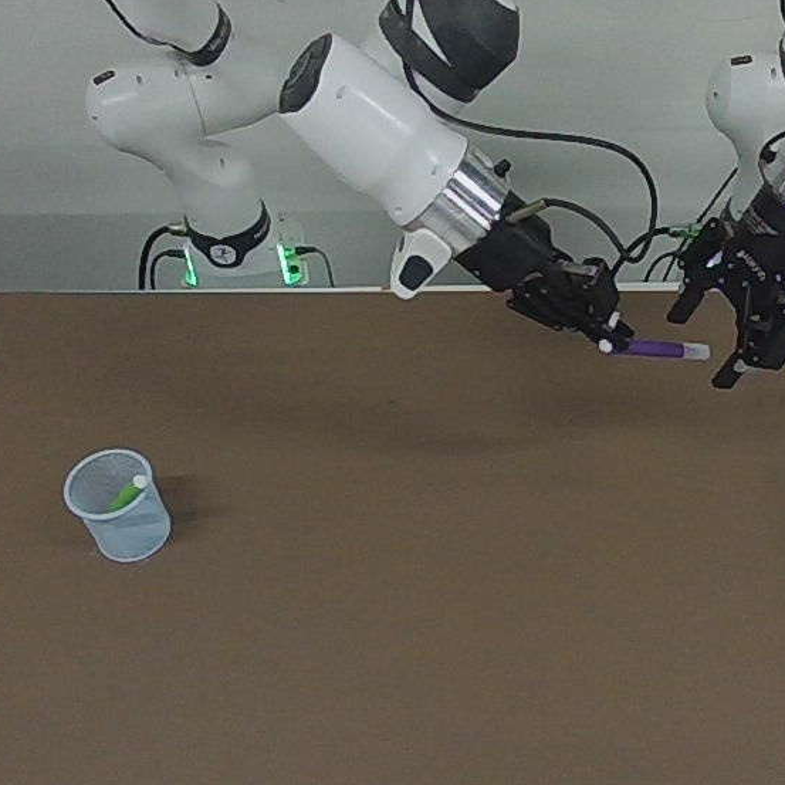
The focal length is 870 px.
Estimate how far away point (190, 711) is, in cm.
88.5
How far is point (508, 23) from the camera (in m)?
0.682
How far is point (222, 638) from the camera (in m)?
0.931
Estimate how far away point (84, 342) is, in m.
1.171
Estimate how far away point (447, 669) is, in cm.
91.8
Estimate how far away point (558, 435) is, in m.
1.099
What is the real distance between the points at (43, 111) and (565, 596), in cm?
144.1
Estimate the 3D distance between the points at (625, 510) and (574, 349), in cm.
26.1
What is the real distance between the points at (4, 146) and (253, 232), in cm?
81.8
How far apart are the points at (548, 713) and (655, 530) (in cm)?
25.3
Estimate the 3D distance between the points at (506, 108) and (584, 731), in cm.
127.0
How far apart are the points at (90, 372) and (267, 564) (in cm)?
39.2
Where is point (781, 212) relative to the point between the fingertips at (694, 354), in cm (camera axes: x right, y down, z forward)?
4.2, -9.9, -12.2
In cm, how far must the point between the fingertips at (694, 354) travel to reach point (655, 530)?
27.0
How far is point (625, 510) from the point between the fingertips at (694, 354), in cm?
27.2
